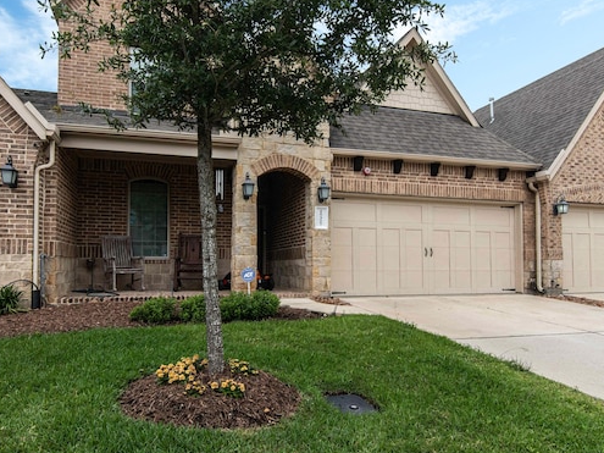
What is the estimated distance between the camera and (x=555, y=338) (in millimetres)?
6221

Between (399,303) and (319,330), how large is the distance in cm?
342

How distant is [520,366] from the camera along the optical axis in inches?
187

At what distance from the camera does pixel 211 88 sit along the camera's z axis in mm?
3508

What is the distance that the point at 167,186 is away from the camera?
34.0ft

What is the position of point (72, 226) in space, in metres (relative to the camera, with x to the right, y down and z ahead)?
(-4.48, 0.00, 9.29)

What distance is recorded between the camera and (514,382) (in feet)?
13.7

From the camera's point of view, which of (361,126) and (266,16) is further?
(361,126)

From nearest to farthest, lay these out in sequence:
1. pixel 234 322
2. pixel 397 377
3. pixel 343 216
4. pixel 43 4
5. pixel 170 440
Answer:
pixel 170 440 < pixel 43 4 < pixel 397 377 < pixel 234 322 < pixel 343 216

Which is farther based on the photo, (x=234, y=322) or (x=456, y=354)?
(x=234, y=322)

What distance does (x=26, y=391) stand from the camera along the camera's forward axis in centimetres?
371

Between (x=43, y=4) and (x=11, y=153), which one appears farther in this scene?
(x=11, y=153)

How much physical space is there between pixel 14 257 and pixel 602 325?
9088 mm

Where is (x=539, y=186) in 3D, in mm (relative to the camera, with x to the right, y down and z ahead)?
(5536, -942, 11072)

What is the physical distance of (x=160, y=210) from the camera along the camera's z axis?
10.4 metres

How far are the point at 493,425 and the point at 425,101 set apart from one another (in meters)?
10.5

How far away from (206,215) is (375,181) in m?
6.82

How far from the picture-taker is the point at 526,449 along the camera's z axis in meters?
3.01

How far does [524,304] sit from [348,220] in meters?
3.79

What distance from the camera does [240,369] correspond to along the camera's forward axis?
12.7 ft

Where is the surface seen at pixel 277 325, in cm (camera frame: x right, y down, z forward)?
(-32, 129, 628)

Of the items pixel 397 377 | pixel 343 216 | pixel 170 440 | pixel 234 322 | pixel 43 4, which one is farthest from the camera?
pixel 343 216

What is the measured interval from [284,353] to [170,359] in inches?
44.6
